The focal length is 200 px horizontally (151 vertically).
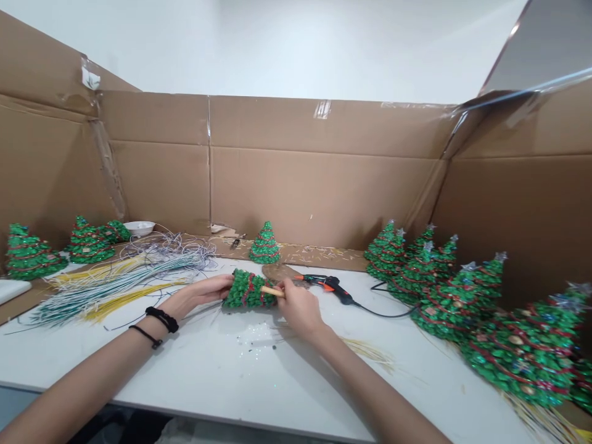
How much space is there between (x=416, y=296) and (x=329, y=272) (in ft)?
0.686

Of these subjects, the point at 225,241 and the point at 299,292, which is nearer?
the point at 299,292

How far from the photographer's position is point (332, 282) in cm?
53.7

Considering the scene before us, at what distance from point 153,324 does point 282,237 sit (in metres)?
0.553

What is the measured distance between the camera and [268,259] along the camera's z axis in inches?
23.76

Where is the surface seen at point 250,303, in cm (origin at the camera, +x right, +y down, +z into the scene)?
(-9.4, 21.8, 38.4)

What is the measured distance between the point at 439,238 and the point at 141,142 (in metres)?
1.108

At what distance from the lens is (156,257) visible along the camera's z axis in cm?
51.3

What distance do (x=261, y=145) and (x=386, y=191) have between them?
18.25 inches

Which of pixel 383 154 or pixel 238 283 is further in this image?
pixel 383 154

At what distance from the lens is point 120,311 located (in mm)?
336

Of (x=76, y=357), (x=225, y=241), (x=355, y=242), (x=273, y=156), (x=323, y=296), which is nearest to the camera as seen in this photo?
(x=76, y=357)

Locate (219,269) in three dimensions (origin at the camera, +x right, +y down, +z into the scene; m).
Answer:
(-0.225, 0.185, 0.544)

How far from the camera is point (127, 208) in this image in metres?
0.675

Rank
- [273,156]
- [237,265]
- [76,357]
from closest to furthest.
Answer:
[76,357] < [237,265] < [273,156]

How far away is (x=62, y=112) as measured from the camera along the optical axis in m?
0.395

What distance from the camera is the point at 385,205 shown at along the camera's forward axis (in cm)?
75.8

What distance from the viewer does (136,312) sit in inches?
13.62

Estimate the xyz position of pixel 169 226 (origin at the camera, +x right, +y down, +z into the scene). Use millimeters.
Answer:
(-520, 24, 725)

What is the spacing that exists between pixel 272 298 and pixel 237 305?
7.4 cm

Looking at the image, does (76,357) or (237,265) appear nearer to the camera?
(76,357)

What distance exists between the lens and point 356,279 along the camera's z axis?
614mm

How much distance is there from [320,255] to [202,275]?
1.363 feet
